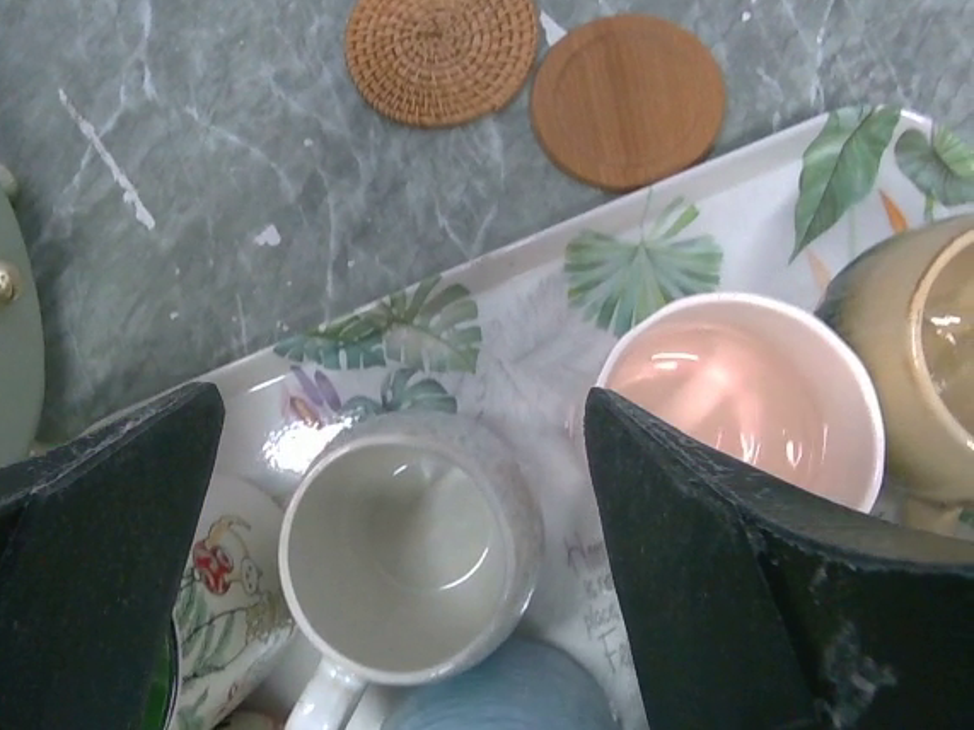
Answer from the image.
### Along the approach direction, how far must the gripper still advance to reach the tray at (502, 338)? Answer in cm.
Around 11.3 cm

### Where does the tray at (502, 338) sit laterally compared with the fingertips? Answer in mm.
32 mm right

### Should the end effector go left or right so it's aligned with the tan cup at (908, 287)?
Right

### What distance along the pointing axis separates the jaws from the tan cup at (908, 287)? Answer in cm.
Around 6.2 cm

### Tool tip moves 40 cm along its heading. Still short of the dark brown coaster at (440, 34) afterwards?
No

